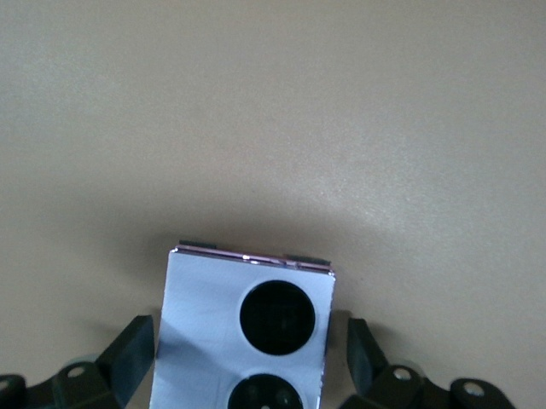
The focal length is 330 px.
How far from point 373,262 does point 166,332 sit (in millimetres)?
98

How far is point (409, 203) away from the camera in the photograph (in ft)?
0.507

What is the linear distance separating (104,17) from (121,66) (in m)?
0.028

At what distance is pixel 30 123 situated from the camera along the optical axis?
6.64 inches

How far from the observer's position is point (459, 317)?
152mm

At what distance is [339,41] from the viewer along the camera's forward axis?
159 mm

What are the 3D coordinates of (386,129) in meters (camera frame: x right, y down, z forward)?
(0.053, -0.036, 0.156)

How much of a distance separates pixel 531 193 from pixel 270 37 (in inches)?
5.67

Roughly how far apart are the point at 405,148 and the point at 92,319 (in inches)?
6.87

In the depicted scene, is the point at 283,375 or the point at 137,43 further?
the point at 137,43

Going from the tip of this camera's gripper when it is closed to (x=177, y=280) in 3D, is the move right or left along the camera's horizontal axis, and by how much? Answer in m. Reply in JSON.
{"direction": "left", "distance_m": 0.031}

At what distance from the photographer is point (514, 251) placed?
15.1 centimetres

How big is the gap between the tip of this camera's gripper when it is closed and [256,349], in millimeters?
25

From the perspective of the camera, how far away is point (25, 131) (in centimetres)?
16.9

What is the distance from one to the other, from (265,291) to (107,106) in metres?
0.122

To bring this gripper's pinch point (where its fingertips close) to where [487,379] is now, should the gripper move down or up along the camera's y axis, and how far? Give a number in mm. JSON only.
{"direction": "down", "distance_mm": 20}

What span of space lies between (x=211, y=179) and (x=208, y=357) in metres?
0.081

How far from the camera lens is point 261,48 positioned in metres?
0.161

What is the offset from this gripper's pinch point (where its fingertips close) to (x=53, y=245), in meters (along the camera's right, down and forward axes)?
(-0.102, -0.039, 0.002)

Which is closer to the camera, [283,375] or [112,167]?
[283,375]

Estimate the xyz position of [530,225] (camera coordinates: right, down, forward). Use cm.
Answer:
(11.7, 0.9, 15.1)

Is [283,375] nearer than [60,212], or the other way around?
[283,375]

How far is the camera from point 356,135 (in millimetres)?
157

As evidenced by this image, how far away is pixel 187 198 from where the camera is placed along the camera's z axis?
0.531ft

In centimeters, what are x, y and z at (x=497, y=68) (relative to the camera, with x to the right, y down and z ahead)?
(10.5, -6.5, 15.4)
